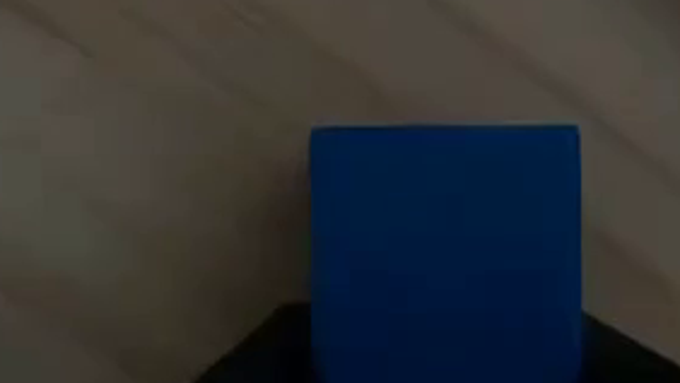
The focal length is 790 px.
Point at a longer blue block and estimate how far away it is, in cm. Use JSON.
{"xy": [442, 201], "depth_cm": 8.4}
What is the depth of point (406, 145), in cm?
8.4
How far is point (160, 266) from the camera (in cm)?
10.6
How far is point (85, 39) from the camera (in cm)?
10.4
